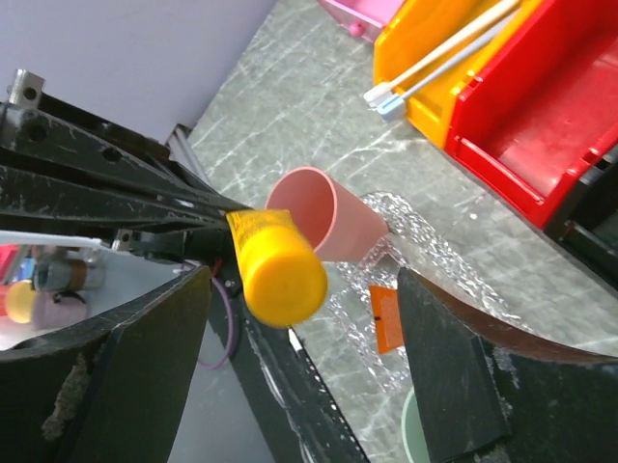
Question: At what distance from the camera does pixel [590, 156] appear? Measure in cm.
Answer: approximately 26.3 cm

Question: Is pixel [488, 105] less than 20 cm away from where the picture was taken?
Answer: no

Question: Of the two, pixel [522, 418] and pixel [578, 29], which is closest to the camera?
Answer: pixel [522, 418]

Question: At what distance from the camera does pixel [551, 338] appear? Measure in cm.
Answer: approximately 32.2 cm

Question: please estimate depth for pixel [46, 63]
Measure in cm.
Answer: approximately 58.2 cm

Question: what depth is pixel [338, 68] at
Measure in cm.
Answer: approximately 53.1 cm

